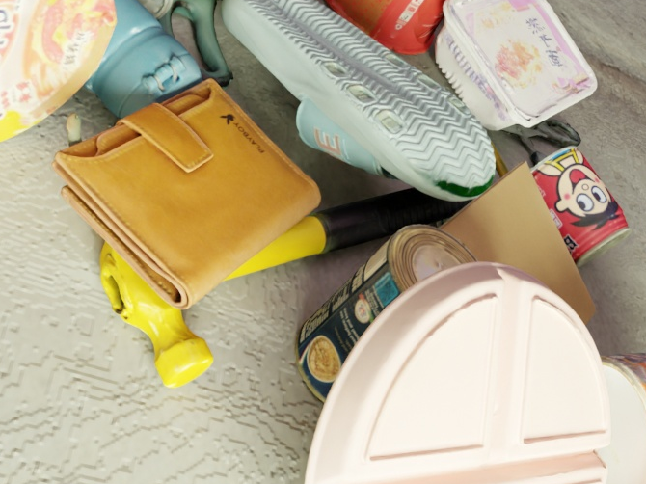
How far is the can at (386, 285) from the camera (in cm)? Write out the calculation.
Endpoints: (302, 377), (454, 237)
Actual size ≈ 12.6 cm
Apparent size = √((454 − 302)² + (377 − 237)²) = 207 px
Focal length ≈ 880 px
Distance from the camera = focal length × actual size ÷ apparent size = 880 × 12.6 ÷ 207 = 53.6 cm
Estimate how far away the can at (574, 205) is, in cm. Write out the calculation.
Endpoints: (556, 151), (603, 247)
Actual size ≈ 9.7 cm
Apparent size = √((603 − 556)² + (247 − 151)²) = 107 px
Distance from the camera = focal length × actual size ÷ apparent size = 880 × 9.7 ÷ 107 = 79.8 cm
